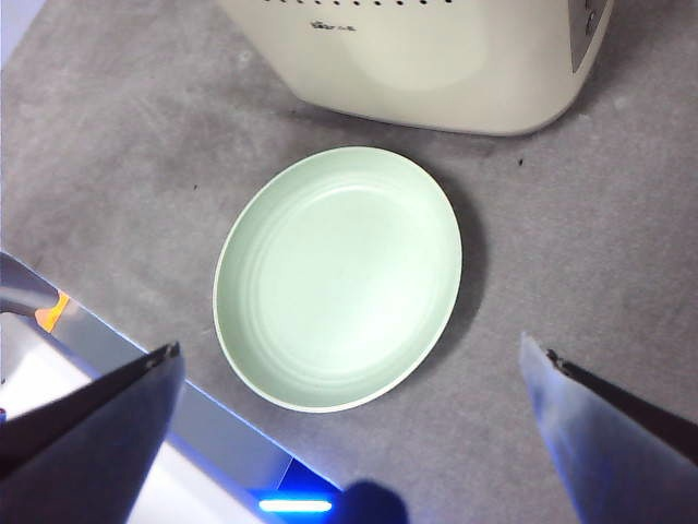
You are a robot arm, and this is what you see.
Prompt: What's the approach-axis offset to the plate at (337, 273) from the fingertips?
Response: About 8.9 in.

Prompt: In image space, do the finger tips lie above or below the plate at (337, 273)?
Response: The finger tips appear below the plate at (337, 273) in the picture.

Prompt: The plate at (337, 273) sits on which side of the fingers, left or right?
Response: The answer is left.

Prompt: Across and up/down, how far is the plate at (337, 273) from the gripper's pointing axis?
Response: Move the gripper 0.6 in to the left and 2.8 in down.

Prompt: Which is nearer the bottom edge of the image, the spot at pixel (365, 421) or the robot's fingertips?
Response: The spot at pixel (365, 421) is closer to the bottom edge than the robot's fingertips.

